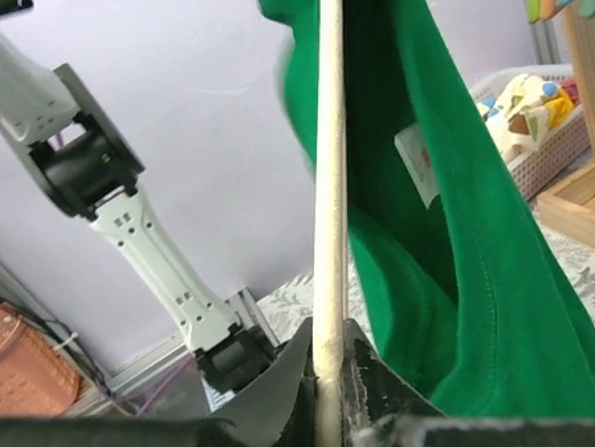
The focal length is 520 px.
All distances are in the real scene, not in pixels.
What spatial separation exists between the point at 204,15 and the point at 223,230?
1.120 feet

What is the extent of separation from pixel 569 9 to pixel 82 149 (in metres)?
0.551

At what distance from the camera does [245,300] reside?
93.0 cm

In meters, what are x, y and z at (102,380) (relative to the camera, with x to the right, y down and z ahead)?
(-0.340, 0.274, 0.909)

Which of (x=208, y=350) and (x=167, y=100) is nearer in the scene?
(x=208, y=350)

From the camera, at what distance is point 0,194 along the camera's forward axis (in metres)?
0.783

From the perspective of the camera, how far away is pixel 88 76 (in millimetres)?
774

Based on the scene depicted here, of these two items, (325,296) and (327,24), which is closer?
(325,296)

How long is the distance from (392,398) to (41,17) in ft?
2.626

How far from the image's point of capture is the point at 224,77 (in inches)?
32.85

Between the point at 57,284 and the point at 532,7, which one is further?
the point at 57,284

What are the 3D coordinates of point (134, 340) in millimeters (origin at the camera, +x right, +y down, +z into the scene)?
(-290, 209, 932)

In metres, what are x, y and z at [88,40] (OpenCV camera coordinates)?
(-0.291, -0.254, 0.760)

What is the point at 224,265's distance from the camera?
37.07 inches

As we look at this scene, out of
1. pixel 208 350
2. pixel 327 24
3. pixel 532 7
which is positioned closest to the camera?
pixel 327 24

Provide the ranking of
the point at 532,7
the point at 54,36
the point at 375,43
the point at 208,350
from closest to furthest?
1. the point at 375,43
2. the point at 532,7
3. the point at 208,350
4. the point at 54,36

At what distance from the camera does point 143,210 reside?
54.9 centimetres

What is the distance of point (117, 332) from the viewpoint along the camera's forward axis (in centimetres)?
91.5

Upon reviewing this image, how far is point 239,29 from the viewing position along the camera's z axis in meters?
0.818

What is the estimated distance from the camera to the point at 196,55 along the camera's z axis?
811mm

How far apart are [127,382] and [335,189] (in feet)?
2.882

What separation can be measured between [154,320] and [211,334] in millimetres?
378

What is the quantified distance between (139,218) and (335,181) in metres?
0.455
